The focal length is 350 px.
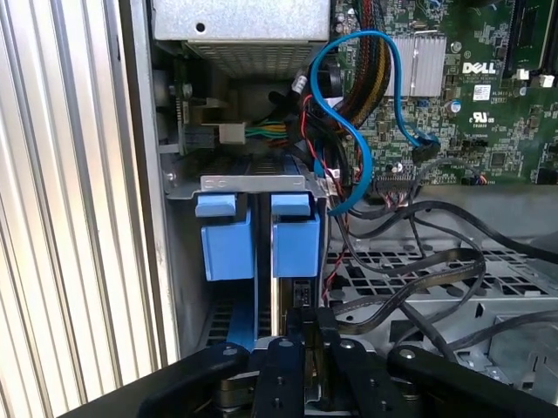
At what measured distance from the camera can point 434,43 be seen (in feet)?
0.820

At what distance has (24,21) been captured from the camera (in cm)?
26.5

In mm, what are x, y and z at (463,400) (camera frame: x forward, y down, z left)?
(86, 47, -46)

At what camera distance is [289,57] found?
160mm

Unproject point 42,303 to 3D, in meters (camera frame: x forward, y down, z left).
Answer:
(0.332, 0.088, 0.232)

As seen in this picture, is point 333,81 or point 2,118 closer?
point 333,81

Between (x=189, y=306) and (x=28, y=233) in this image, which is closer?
(x=189, y=306)

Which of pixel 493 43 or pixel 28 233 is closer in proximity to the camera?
pixel 493 43

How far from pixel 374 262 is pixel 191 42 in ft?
0.721

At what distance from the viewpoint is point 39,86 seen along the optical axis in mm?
277

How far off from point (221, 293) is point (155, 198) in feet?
0.506

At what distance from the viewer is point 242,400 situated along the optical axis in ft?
0.341

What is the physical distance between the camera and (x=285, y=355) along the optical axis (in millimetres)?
104

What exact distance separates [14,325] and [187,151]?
317mm

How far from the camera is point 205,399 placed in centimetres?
10.1

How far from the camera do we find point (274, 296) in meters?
0.168

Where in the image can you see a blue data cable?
(356, 132)

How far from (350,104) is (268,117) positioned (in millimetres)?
69
